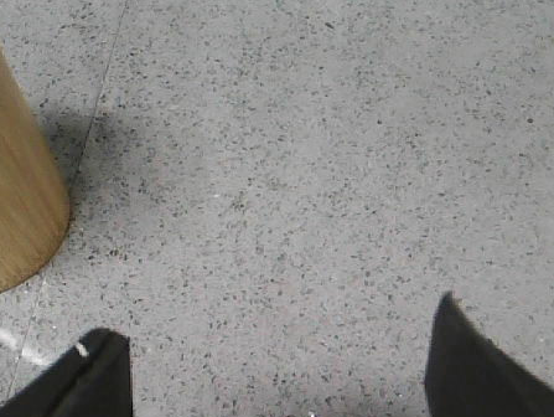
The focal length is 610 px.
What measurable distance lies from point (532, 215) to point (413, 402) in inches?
4.57

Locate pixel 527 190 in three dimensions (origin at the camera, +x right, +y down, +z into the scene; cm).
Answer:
(12.9, -0.9, 31.8)

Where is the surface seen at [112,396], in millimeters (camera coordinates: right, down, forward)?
(-28, 32, 103)

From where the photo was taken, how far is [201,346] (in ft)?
0.889

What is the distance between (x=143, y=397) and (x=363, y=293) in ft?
0.357

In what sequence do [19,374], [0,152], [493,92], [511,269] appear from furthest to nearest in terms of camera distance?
[493,92] > [511,269] > [19,374] > [0,152]

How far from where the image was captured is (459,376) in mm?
98

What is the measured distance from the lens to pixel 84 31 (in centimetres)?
35.6

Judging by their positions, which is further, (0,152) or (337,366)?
(337,366)

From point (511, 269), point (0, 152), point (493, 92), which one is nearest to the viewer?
point (0, 152)

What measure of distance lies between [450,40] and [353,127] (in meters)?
0.090

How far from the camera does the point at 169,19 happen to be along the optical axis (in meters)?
0.364

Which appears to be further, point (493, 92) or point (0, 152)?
point (493, 92)

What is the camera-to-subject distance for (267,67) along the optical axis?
35.0 cm

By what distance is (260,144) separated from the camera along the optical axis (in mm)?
324

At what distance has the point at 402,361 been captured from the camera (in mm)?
273

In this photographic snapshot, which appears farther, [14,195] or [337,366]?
[337,366]

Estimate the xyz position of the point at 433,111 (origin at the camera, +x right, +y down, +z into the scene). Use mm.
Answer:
(86, -54, 340)

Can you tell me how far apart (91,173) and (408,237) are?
16.3 centimetres

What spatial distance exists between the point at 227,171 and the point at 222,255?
0.154 feet

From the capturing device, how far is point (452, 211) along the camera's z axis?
31.1cm

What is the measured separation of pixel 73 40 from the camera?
0.352 metres

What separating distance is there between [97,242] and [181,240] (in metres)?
0.040
